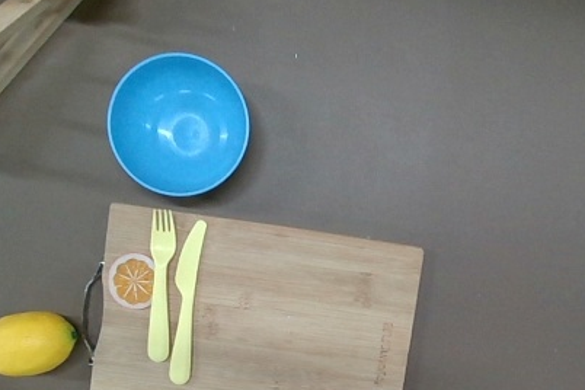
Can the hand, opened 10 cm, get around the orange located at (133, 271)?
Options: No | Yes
Yes
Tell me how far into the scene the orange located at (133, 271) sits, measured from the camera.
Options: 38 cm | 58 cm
58 cm
